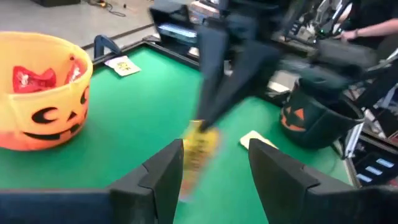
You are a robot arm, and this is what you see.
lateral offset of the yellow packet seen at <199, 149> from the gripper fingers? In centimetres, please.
1.1 to the left
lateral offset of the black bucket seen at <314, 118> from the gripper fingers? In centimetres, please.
25.3 to the right
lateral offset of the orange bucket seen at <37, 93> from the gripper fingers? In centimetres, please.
20.9 to the left
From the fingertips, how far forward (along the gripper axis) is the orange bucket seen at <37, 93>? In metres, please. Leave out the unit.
0.139
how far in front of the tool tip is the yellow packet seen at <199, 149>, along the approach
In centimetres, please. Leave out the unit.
4.1
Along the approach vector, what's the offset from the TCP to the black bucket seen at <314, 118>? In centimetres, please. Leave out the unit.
33.8
